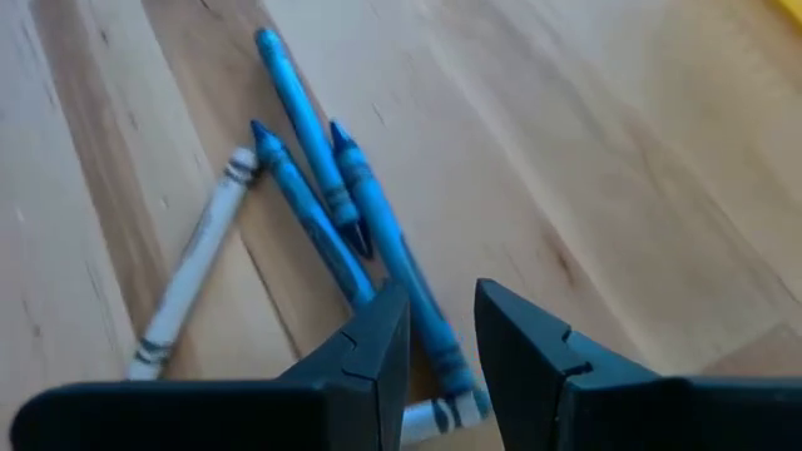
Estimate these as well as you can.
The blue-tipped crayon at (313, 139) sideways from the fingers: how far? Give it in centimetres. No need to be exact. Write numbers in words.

Left by four centimetres.

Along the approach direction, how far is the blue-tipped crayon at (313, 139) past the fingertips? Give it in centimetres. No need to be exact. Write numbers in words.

Four centimetres.

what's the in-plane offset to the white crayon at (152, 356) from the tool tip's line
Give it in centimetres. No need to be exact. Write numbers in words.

Left by nine centimetres; down by two centimetres.

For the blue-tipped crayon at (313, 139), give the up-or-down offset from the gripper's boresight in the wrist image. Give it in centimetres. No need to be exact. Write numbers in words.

Up by four centimetres.

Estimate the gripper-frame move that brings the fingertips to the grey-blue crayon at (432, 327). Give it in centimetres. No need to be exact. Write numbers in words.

Left by zero centimetres; down by one centimetre; forward by zero centimetres.

